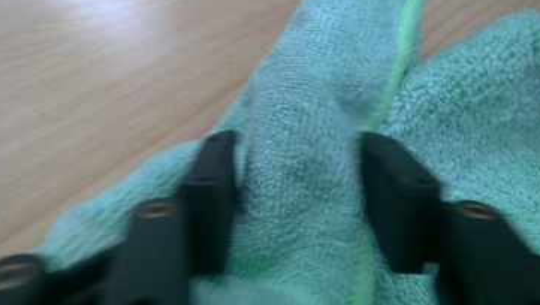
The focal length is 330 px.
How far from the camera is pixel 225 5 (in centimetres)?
18.8

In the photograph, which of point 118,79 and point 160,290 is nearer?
point 160,290

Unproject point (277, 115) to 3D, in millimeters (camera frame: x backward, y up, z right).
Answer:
(-95, 11, 2)

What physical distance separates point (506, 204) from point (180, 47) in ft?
0.524

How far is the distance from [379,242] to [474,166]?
57 millimetres

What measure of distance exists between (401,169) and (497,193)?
5.8 centimetres

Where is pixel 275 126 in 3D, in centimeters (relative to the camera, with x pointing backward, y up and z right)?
(-9.4, 0.7, 0.2)

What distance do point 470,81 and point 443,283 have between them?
0.220 feet

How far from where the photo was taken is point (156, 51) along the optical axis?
168mm

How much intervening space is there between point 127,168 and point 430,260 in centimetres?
11.4

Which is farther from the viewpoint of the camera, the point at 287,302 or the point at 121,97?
the point at 121,97

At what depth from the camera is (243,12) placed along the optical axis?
0.184 metres

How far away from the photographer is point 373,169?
0.302 feet

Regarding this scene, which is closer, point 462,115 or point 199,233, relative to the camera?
point 199,233

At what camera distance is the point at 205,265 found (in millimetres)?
81

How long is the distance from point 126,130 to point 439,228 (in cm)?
12.6

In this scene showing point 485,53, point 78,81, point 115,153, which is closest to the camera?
point 485,53

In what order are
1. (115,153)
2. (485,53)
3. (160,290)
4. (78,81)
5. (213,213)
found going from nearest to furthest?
(160,290) < (213,213) < (485,53) < (115,153) < (78,81)

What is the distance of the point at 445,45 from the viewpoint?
0.172 metres

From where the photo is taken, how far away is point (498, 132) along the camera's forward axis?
0.114 m

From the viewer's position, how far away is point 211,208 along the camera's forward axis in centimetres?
7.8

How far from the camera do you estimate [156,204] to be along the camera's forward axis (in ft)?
0.251

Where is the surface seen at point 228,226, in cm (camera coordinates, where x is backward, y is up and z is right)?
(-8.5, -1.9, -1.1)
